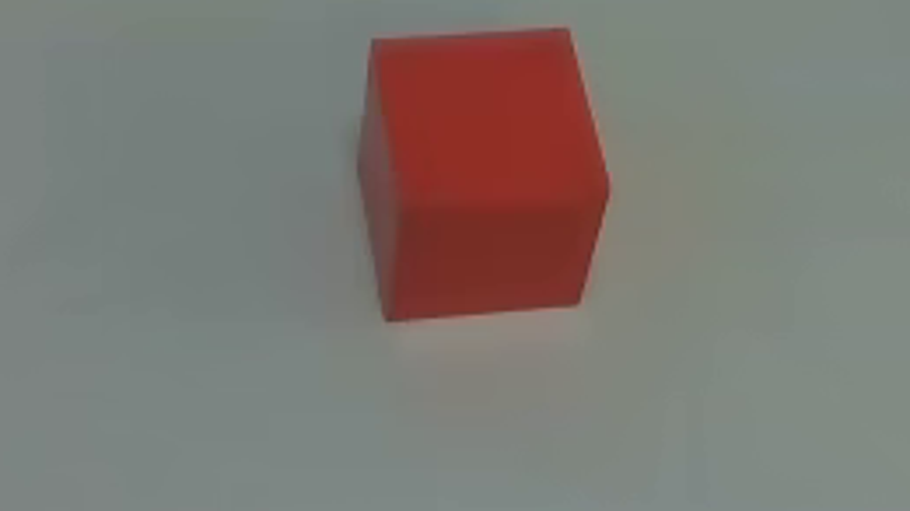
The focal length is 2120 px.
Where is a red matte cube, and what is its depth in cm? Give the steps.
Position in the image: (481, 155)
Endpoints: (471, 35), (495, 311)
Span in the image = √((495 - 471)² + (311 - 35)²) = 277 px
Real span ≈ 4.5 cm
Distance from the camera = focal length × real span / span in the image = 2120 × 4.5 / 277 = 34.4 cm
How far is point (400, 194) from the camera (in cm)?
31.6
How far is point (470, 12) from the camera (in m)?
0.38
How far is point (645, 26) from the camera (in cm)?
38.0
